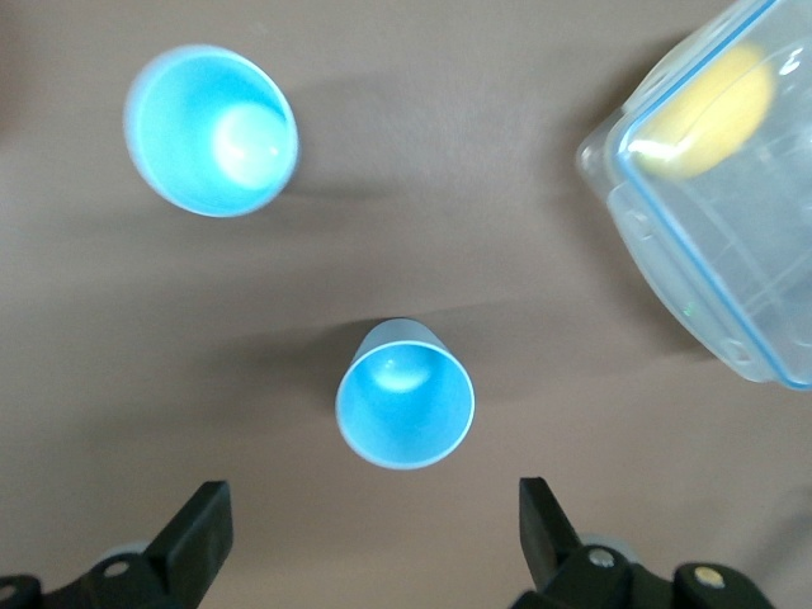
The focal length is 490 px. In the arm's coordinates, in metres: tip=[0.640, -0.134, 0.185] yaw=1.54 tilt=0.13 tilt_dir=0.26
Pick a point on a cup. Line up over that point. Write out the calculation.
Cup: at (404, 400)
Going straight down, the gripper lands at: (380, 335)
Gap right in the picture ~ 0.016 m
Gap up in the picture ~ -0.053 m
Picture right, in the arm's axes = (cos(yaw), sin(yaw)) = (cos(1.54), sin(1.54)) = (0.031, 1.000)
Picture up, in the arm's axes = (-sin(yaw), cos(yaw)) = (-1.000, 0.031)
Move = gap right * picture right + gap up * picture up = 0.016 * (0.031, 1.000) + (-0.053) * (-1.000, 0.031) = (0.053, 0.014) m
Target = tip + move = (0.640, -0.134) + (0.053, 0.014) = (0.693, -0.120) m
Length of the move = sqrt(0.053**2 + 0.014**2) = 0.055 m
Already lined up (within 0.02 m)? 0.055 >= 0.02, so no
